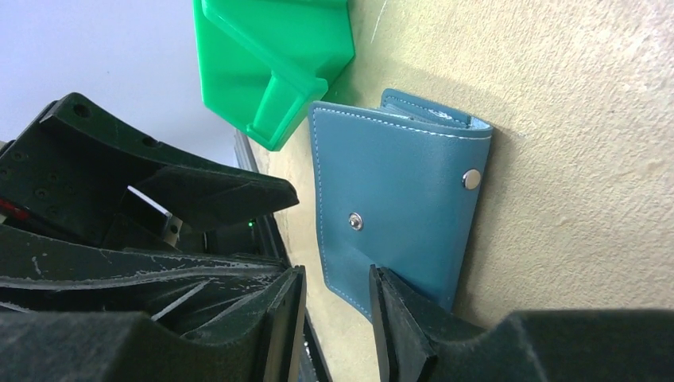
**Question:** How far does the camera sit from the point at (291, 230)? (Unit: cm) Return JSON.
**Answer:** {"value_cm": 37}

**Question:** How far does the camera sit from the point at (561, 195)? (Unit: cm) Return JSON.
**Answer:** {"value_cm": 9}

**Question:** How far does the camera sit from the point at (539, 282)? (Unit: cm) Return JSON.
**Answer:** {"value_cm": 10}

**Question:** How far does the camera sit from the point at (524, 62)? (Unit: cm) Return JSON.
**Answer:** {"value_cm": 10}

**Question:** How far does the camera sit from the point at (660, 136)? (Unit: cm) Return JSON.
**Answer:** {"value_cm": 7}

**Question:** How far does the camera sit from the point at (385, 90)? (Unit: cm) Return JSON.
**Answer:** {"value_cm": 16}

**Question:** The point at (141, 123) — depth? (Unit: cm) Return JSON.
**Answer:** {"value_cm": 64}

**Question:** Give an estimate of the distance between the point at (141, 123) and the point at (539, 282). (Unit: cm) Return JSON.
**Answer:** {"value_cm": 71}

